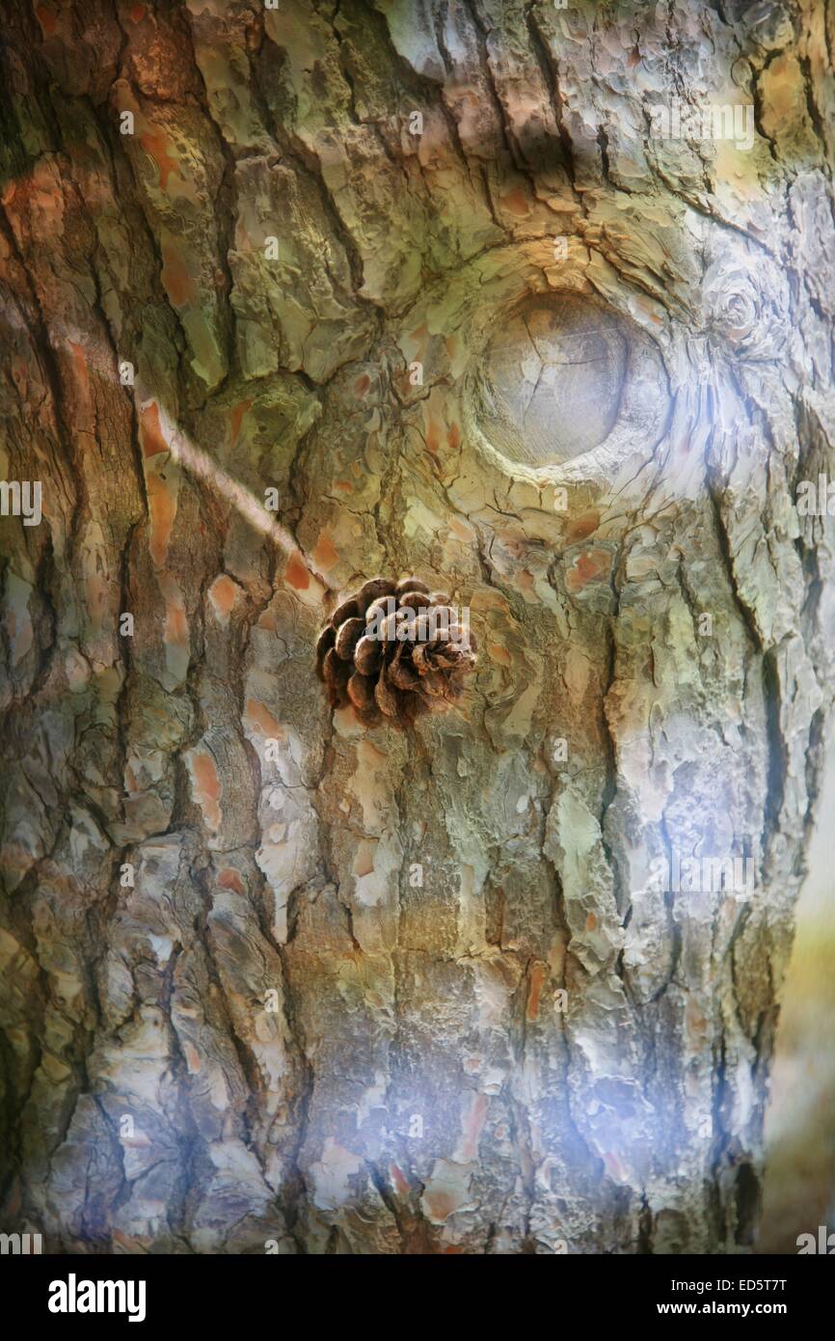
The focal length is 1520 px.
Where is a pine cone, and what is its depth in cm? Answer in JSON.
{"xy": [394, 652], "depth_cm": 51.7}
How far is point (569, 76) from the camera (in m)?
0.508
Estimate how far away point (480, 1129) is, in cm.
54.6
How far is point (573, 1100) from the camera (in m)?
0.546
